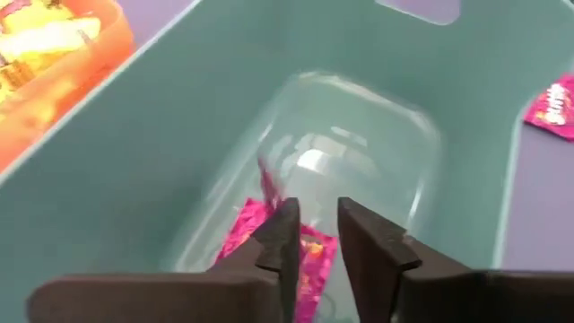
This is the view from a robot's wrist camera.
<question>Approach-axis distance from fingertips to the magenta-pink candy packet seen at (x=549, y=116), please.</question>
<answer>6.9 inches</answer>
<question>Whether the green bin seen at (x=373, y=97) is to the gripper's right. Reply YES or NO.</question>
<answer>YES</answer>
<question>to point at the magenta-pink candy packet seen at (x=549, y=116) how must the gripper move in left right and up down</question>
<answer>9.3 inches right, then 0.2 inches up</answer>
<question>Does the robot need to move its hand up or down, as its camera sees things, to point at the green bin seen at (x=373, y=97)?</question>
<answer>Up</answer>
